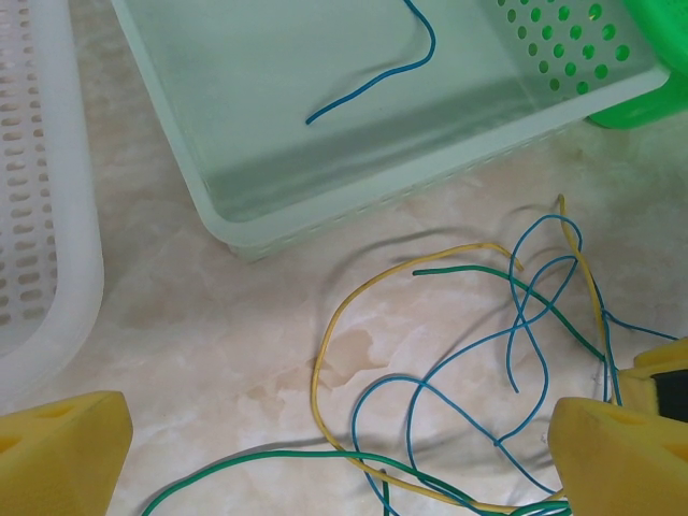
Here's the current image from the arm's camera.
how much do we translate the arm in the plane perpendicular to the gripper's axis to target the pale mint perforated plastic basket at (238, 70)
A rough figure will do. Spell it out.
Seven centimetres left / six centimetres up

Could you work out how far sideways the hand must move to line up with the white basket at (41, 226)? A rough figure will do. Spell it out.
Sixteen centimetres left

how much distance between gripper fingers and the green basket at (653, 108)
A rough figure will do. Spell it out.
Twenty-eight centimetres

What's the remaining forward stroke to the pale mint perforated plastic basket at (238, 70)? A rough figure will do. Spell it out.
Twenty-three centimetres

